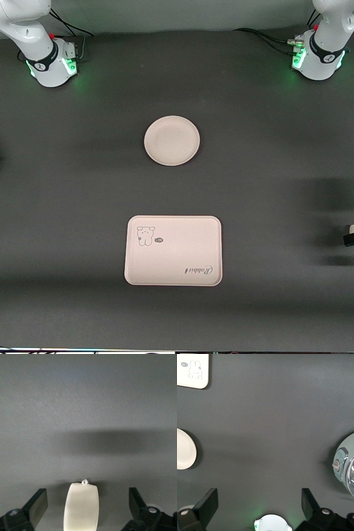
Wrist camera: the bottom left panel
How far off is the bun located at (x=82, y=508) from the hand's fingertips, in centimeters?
About 1.6 cm.
